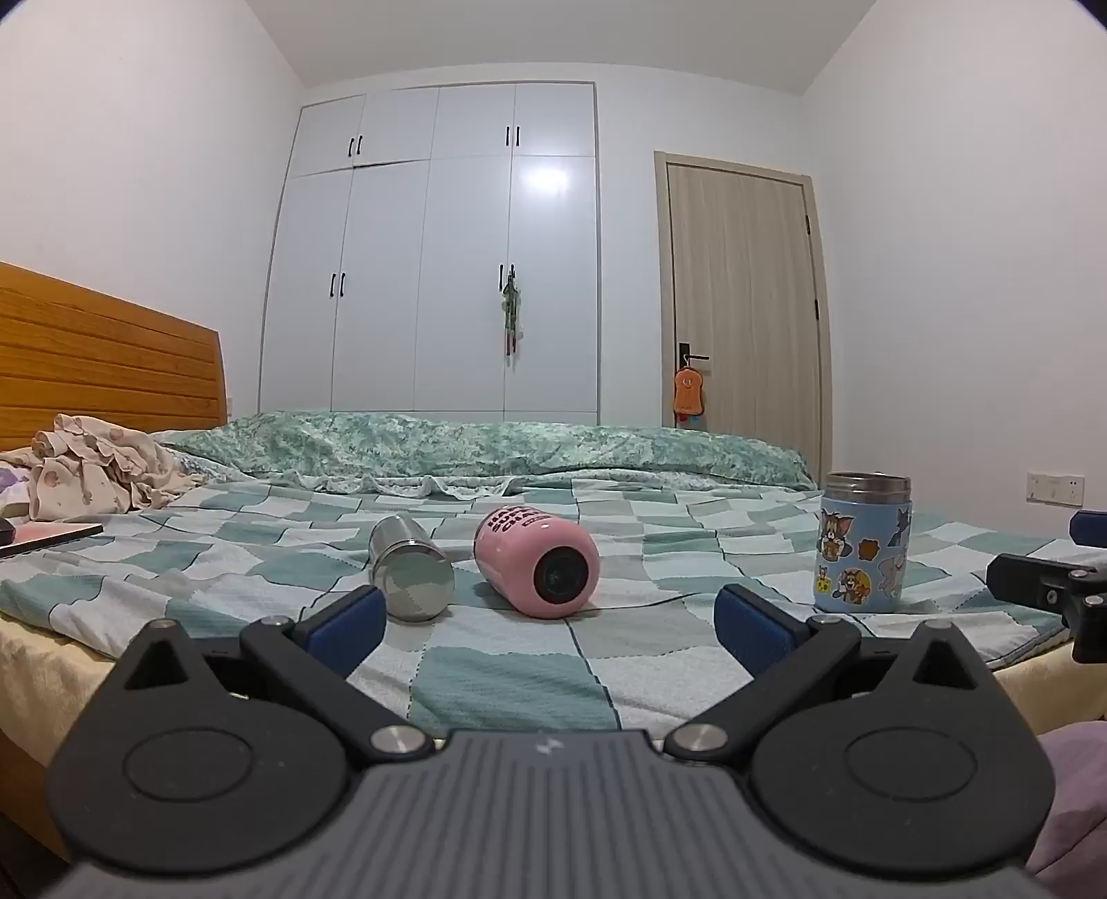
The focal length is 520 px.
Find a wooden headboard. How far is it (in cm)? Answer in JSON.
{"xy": [156, 375], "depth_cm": 139.8}
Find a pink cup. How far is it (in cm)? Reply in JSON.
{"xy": [540, 560], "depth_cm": 37.2}
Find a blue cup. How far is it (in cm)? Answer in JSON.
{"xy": [866, 510], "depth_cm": 33.3}
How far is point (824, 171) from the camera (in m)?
2.198
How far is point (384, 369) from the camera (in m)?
2.298
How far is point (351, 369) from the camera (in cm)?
229.6
